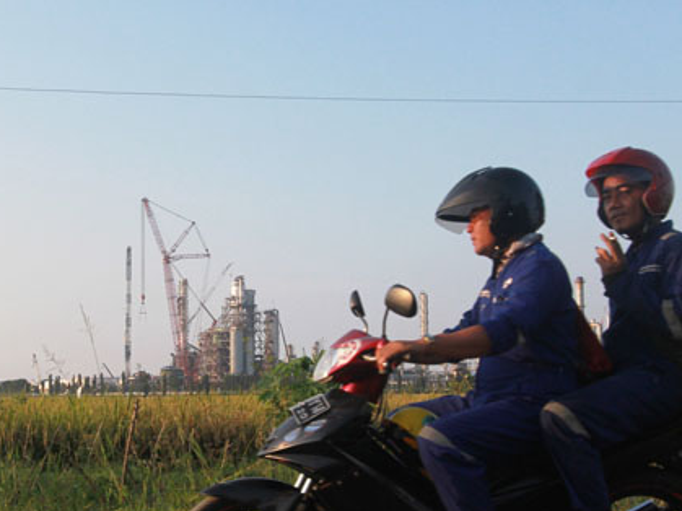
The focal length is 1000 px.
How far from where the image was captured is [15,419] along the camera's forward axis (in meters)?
10.3

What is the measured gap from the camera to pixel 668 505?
15.3ft

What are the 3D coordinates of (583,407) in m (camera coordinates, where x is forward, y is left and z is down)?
(4.22, -1.01, 0.64)

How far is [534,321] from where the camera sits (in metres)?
4.20

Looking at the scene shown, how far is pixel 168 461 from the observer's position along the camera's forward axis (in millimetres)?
9443

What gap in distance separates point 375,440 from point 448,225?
1087 millimetres

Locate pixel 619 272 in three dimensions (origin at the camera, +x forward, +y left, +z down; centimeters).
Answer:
(453, -123, 8)

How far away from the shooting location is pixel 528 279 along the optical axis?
168 inches

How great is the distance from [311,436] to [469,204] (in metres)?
1.26

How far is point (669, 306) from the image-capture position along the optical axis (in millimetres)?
4388

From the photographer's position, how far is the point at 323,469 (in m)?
4.13

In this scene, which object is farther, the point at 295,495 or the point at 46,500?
the point at 46,500

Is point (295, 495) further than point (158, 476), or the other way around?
point (158, 476)

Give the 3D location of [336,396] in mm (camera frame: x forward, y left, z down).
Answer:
(4264, 22, 606)

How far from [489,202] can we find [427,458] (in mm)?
1168

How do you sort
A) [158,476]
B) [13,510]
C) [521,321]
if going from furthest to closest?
[158,476] → [13,510] → [521,321]

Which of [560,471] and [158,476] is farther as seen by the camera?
[158,476]

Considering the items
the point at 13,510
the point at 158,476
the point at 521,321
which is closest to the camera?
the point at 521,321

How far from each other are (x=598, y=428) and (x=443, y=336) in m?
0.80

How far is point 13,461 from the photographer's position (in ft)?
23.5

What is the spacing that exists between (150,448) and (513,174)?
6.63 metres

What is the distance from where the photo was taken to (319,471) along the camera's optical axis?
4.14m

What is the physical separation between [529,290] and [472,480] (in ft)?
2.71
